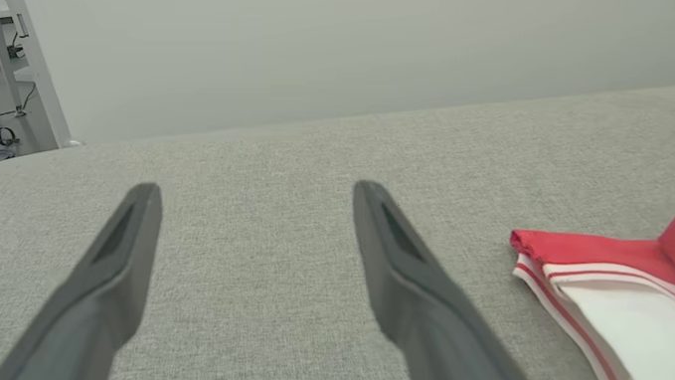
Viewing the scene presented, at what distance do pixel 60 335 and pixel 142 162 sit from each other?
400 mm

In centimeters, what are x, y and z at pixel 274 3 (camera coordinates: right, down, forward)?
(-8.4, -26.0, 65.7)

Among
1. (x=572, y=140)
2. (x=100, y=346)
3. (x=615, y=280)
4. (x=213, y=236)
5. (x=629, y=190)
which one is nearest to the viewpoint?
(x=100, y=346)

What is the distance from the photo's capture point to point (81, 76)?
69.8 cm

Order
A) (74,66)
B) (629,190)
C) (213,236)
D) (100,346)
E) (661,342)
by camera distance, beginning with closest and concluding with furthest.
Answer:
(100,346), (661,342), (213,236), (629,190), (74,66)

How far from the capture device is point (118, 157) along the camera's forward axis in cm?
45.2

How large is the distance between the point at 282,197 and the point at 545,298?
0.587ft

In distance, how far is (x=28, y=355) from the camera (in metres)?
0.059

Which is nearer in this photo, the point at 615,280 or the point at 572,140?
the point at 615,280

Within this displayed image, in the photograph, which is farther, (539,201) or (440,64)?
(440,64)

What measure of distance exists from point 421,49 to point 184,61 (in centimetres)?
34.4

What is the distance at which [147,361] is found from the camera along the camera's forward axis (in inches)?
9.85

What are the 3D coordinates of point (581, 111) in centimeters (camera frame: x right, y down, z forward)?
(22.2, -7.4, 49.4)

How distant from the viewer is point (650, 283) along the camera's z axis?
0.259 m

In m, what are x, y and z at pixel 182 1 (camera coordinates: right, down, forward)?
(-0.214, -0.267, 0.643)

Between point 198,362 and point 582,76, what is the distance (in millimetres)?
690

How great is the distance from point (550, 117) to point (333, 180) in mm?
223

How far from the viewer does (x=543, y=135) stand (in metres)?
0.441

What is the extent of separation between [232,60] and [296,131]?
0.282m

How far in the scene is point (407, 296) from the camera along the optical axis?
0.084 meters

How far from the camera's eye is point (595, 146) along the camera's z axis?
0.421 metres

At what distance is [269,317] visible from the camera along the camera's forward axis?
27.5 centimetres

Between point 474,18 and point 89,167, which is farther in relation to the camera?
point 474,18
